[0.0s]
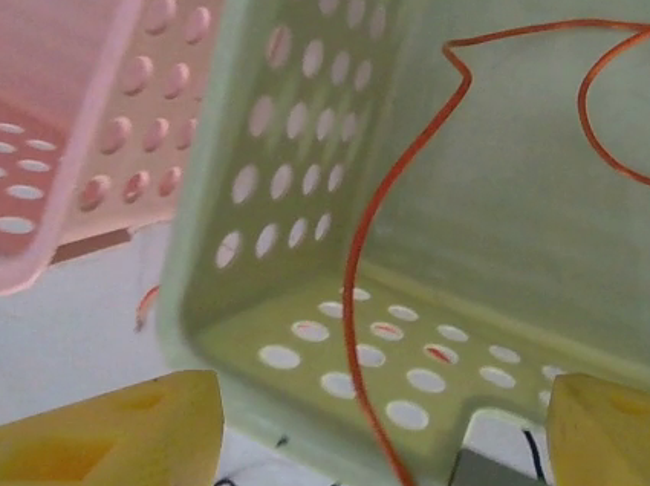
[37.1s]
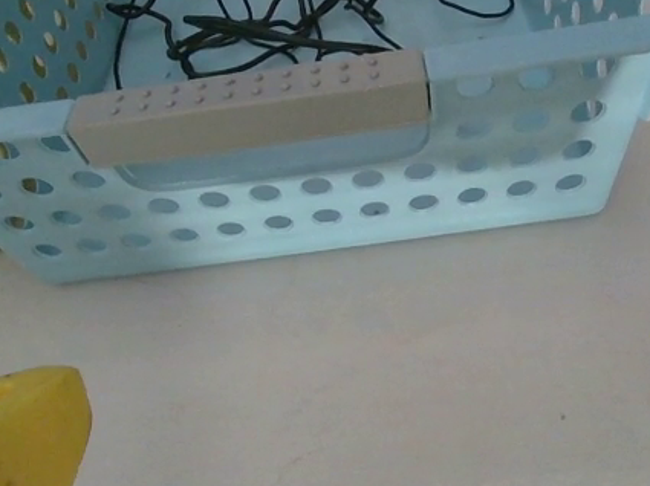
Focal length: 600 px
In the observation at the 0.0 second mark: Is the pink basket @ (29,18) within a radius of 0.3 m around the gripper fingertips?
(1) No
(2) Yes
(2) Yes

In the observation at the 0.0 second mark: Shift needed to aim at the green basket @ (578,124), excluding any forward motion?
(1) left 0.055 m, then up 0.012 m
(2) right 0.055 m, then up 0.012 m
(2) right 0.055 m, then up 0.012 m

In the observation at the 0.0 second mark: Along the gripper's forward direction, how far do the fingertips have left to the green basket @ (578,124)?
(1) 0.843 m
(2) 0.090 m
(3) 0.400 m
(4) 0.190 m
(2) 0.090 m

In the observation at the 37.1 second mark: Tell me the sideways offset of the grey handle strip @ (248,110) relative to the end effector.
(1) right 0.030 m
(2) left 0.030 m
(2) left 0.030 m

